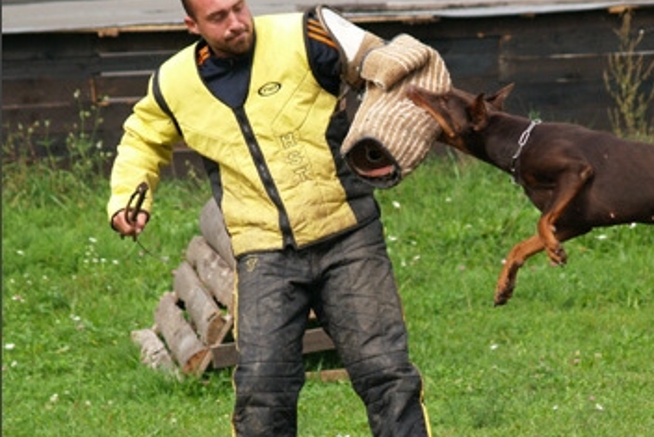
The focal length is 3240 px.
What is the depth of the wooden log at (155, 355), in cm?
1995.3
